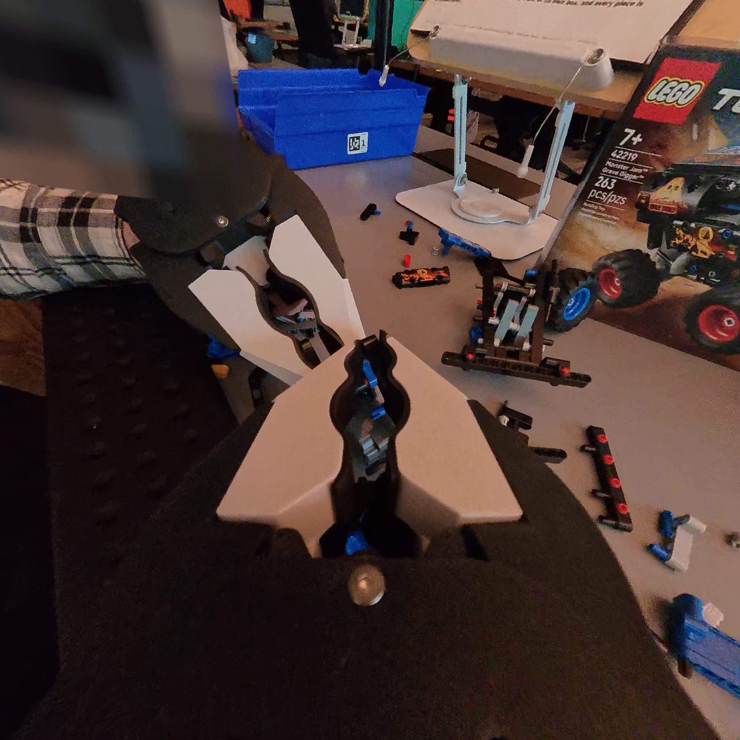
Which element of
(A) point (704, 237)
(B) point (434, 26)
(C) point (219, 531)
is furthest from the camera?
(B) point (434, 26)

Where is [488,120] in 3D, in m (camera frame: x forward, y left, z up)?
(2.773, -1.055, 2.229)

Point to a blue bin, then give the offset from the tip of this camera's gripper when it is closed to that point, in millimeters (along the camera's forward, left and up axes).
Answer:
[332, 112], offset (345, 61, 398)

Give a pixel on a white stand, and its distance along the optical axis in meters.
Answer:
(480,212), 0.439 meters

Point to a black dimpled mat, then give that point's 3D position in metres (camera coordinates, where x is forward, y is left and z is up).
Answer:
(120, 400), at (0.203, 0.163, -0.020)

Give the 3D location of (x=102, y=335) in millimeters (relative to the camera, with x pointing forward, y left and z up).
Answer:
(239, 206, 26)

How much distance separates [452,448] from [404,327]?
0.739 feet

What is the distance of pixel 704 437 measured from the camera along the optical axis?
0.232 m

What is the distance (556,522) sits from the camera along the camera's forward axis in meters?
0.062

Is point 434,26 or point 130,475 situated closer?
point 130,475

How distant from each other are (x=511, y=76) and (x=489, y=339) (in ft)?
0.946

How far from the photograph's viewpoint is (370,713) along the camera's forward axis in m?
0.038

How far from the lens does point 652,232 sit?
24.9 centimetres

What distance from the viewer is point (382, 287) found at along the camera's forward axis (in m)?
0.334

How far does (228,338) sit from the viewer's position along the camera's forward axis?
15.1 cm

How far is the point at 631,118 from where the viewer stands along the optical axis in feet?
0.713

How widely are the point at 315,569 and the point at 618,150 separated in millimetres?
329

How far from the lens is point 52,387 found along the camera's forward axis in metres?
0.210

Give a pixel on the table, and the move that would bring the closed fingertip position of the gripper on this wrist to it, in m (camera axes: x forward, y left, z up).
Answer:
(660, 420), offset (0.088, -0.224, -0.054)

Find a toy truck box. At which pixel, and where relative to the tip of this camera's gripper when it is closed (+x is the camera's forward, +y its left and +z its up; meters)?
[660, 200], offset (0.082, -0.219, 0.113)

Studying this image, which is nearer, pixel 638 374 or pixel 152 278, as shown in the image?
pixel 152 278

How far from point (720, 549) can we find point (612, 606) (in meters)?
0.223

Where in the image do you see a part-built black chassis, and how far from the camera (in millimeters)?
(512, 320), 264 millimeters
